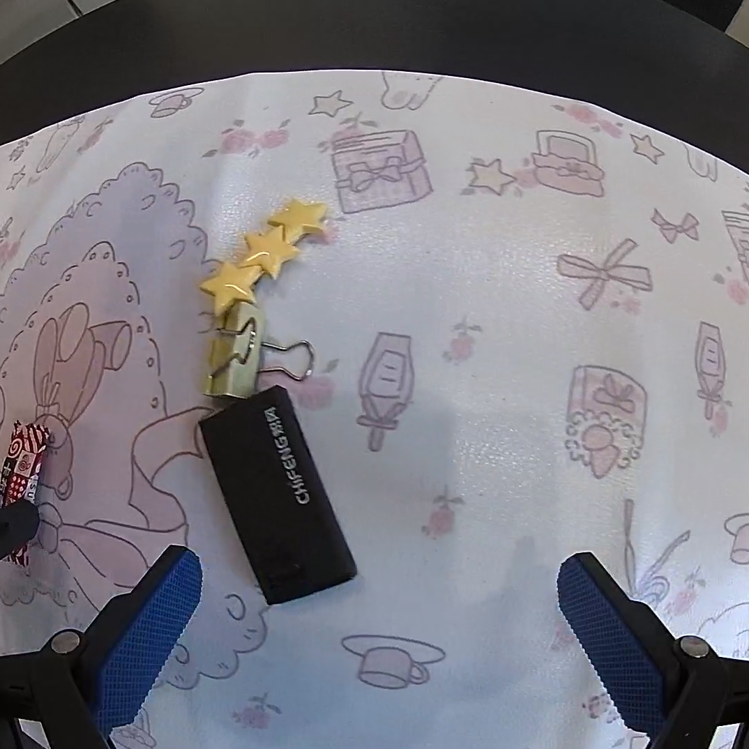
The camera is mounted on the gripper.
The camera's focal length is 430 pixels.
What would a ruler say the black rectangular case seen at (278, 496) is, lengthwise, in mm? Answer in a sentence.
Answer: Taking its longest dimension, the black rectangular case seen at (278, 496) measures about 76 millimeters.
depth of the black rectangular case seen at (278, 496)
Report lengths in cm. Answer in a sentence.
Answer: The camera sees the black rectangular case seen at (278, 496) at a depth of 15.0 centimeters.
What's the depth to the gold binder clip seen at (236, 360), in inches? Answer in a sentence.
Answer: Relative to the camera, the gold binder clip seen at (236, 360) sits at a depth of 6.1 inches.
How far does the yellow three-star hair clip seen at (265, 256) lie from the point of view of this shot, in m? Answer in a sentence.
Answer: The yellow three-star hair clip seen at (265, 256) sits 0.159 meters from the camera.
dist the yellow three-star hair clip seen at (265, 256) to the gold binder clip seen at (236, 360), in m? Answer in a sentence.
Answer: The real-world distance between the yellow three-star hair clip seen at (265, 256) and the gold binder clip seen at (236, 360) is approximately 0.045 meters.
